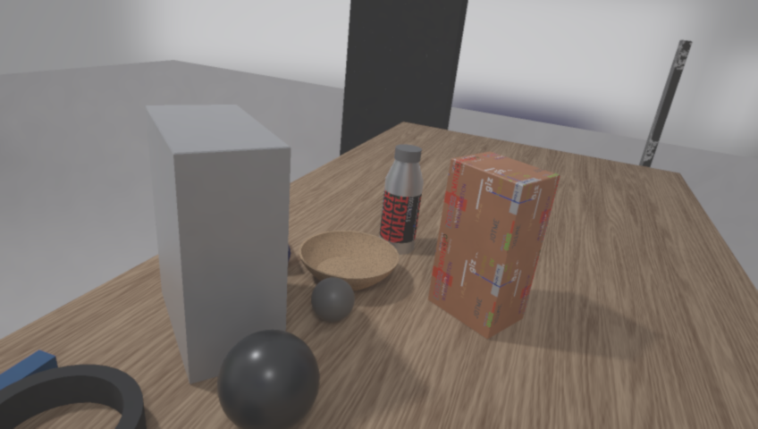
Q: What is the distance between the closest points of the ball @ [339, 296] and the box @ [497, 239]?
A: 8.3 cm.
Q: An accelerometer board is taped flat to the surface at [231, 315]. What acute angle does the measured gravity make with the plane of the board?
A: 0°.
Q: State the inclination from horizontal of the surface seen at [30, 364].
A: 0°.
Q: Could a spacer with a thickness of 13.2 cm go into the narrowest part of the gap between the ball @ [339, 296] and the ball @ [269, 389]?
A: No.
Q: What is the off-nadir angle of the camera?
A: 67°.
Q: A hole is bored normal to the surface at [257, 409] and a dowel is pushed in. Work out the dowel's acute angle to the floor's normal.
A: 77°.
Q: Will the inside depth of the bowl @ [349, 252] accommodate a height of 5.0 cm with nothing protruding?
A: No.
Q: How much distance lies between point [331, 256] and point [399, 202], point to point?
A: 9.8 cm.
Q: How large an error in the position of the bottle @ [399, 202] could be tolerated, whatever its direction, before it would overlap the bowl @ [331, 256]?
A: 2.5 cm.
